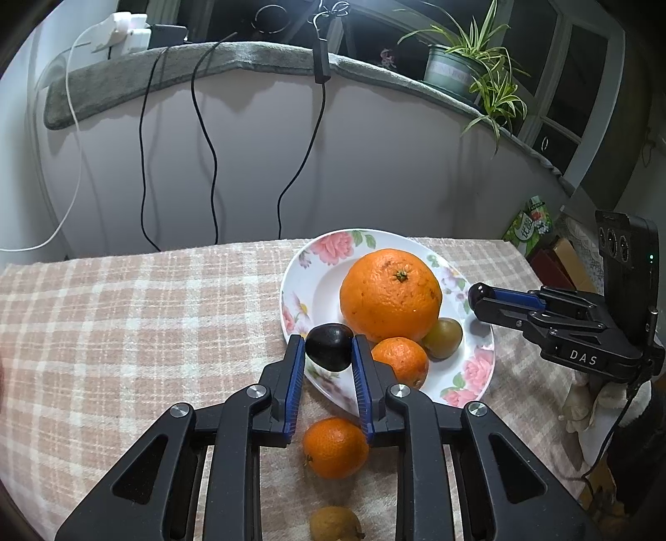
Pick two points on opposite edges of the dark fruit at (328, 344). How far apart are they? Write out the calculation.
Physical size ≈ 2.4 cm
Edge pixels: (326, 370), (331, 323)
Size in the image = √((331 − 326)² + (370 − 323)²) = 47 px
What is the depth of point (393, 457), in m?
0.132
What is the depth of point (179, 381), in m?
0.136
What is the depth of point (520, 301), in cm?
16.9
